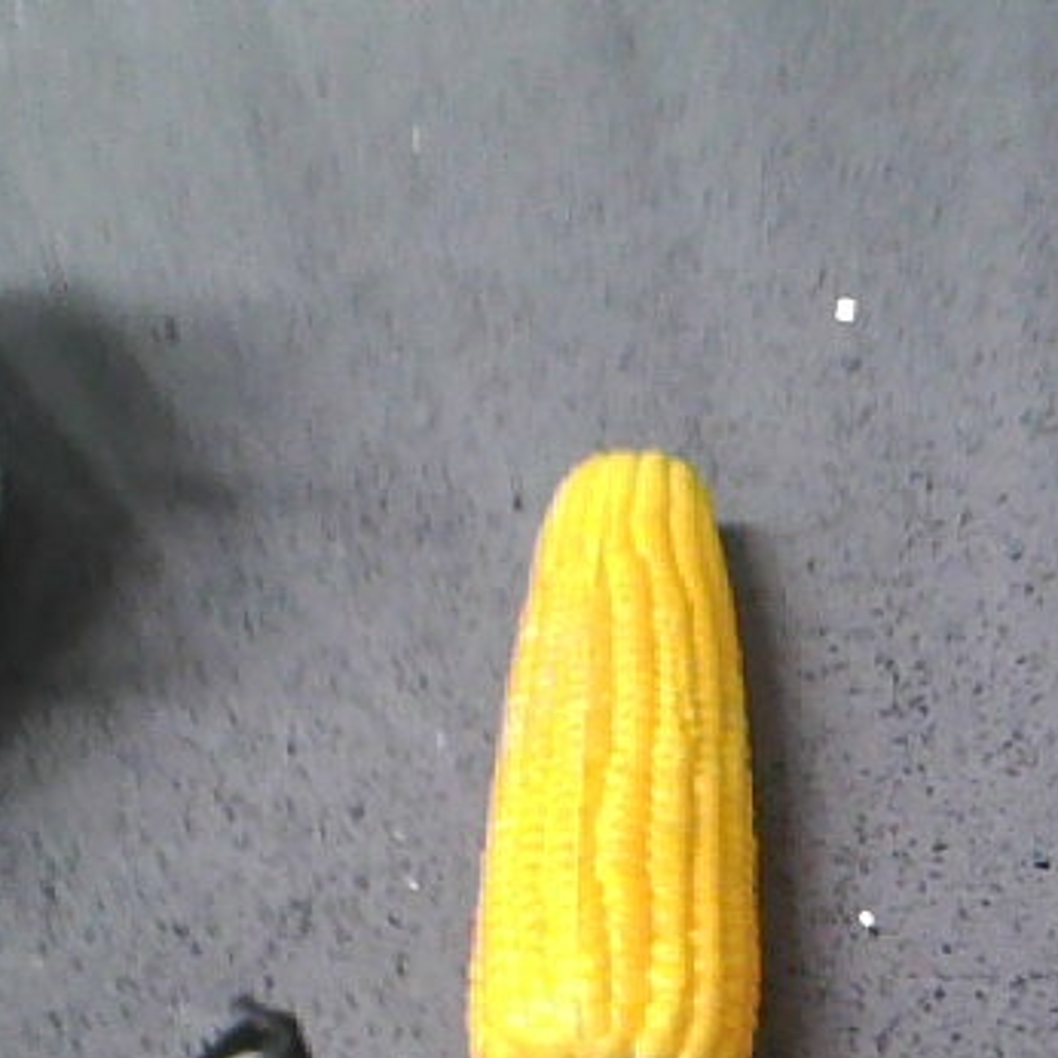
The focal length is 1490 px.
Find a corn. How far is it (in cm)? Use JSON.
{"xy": [619, 873], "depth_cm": 25.8}
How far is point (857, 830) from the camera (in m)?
0.313
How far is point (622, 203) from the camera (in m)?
0.464
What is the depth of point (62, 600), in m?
0.392
